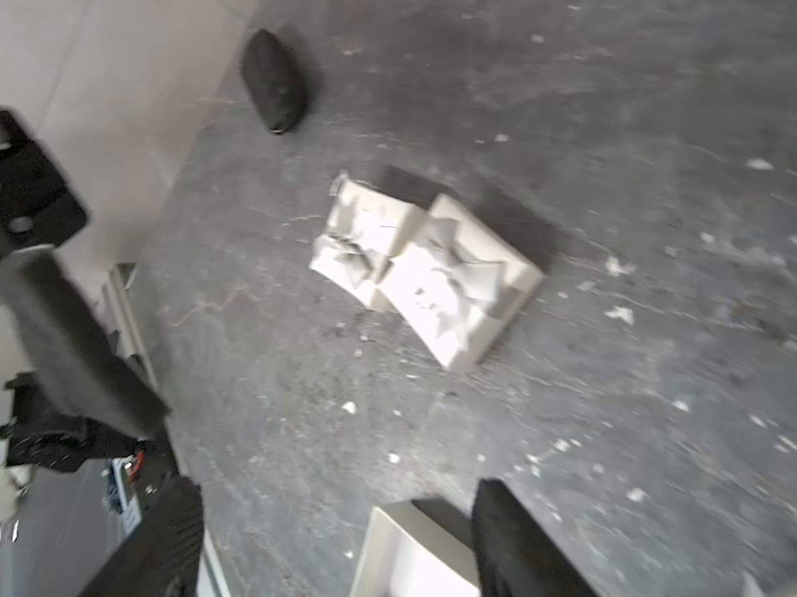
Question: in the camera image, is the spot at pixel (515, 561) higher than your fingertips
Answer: no

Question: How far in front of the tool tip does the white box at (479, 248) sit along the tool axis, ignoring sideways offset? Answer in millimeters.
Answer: around 175 mm

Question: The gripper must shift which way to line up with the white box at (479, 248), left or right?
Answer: right

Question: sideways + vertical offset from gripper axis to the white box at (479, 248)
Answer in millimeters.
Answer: right 73 mm / down 39 mm

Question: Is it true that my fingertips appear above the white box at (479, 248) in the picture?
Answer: no

